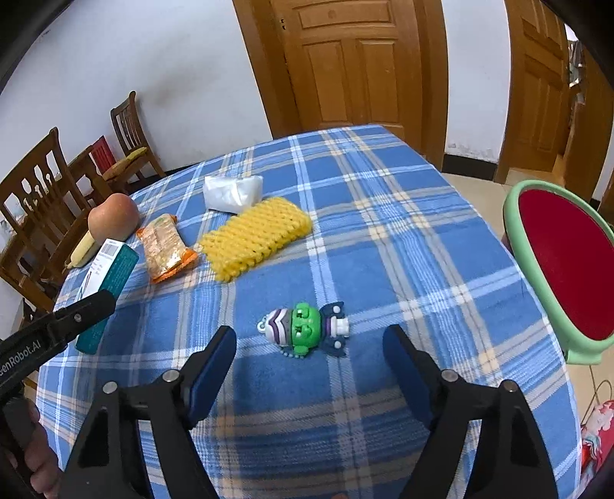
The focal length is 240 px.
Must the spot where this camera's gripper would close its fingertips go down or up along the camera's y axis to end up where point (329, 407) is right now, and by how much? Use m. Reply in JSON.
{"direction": "down", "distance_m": 0.033}

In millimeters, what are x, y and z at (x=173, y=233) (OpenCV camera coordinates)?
(-121, -31, 188)

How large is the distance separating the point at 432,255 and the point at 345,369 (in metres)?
0.096

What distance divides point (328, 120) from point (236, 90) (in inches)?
23.59

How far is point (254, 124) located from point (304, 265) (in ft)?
4.448

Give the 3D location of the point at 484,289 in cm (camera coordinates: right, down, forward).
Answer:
(11.5, 1.5, 12.1)

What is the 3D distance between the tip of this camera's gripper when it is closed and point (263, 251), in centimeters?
6.6

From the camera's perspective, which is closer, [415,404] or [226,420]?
[415,404]

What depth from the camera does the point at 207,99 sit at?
1.069 m

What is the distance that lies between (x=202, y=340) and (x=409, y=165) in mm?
255

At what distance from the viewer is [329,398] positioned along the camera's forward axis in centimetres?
10.5

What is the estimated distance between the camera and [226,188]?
7.89 inches

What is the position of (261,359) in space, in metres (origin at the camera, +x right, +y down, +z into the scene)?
(-0.026, 0.052, 0.124)

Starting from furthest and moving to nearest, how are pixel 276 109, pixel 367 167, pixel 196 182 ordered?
1. pixel 276 109
2. pixel 196 182
3. pixel 367 167

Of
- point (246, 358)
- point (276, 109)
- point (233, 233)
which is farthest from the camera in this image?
point (276, 109)

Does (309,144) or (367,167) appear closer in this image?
(367,167)

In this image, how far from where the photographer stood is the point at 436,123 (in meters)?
0.888

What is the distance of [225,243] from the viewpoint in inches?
6.78

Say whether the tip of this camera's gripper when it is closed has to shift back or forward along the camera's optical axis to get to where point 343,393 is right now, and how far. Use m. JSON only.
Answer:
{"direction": "back", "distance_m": 0.024}

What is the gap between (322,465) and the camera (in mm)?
83

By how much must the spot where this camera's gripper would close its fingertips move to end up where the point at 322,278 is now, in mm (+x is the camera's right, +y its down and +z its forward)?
(8, -29, 22)

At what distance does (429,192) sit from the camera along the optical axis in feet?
0.616

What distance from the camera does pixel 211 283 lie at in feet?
0.547

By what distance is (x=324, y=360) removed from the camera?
118mm

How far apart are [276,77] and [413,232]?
131.2cm

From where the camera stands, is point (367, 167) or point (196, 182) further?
point (196, 182)

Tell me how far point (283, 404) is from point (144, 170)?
2.208 metres
